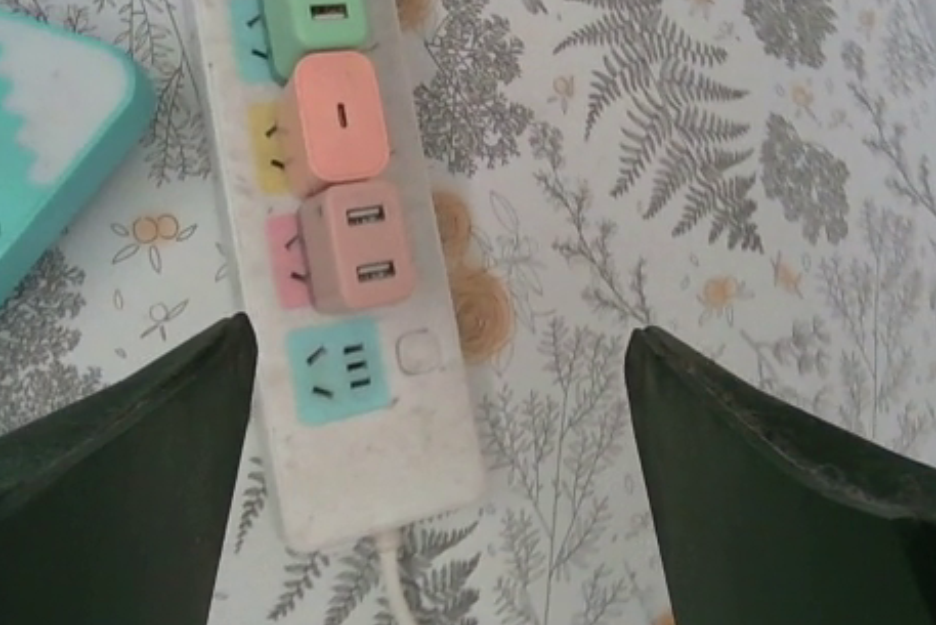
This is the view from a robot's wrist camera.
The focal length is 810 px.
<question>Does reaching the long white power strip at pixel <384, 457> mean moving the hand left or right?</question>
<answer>left</answer>
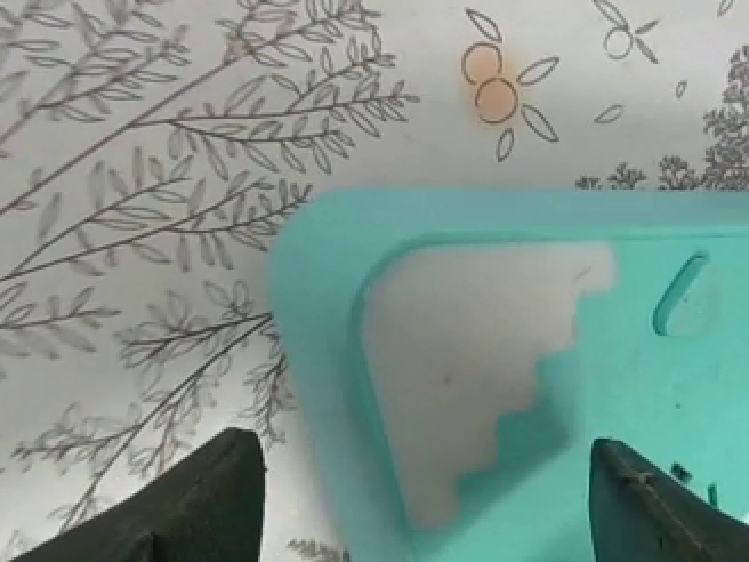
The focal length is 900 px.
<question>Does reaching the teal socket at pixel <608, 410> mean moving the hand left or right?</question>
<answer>right</answer>
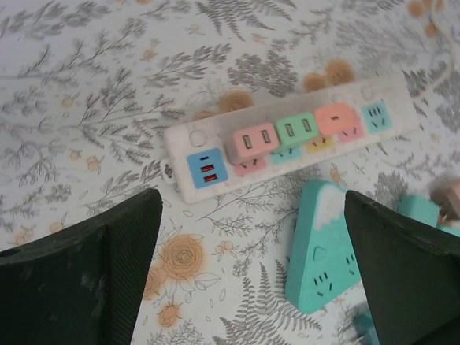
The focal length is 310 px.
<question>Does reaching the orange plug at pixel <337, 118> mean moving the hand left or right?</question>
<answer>right</answer>
